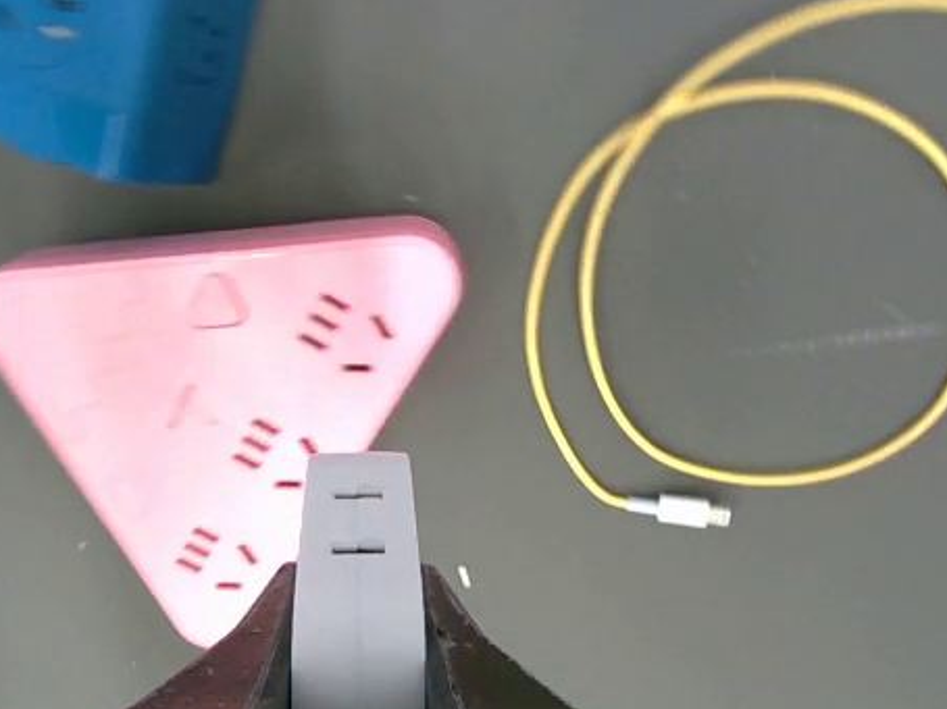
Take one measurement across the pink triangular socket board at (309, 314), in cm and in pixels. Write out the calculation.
Physical size ≈ 13.0 cm
Edge pixels: (73, 479), (437, 226)
Size in pixels = √((437 − 73)² + (479 − 226)²) = 443 px
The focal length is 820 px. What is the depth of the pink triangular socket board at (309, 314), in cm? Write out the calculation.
Distance from the camera = focal length × physical size ÷ size in pixels = 820 × 13.0 ÷ 443 = 24.1 cm
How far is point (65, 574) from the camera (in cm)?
31.0
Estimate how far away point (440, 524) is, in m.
0.272
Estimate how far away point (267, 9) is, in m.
0.231
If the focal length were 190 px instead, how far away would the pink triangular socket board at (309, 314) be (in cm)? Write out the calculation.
Distance from the camera = focal length × physical size ÷ size in pixels = 190 × 13.0 ÷ 443 = 5.6 cm
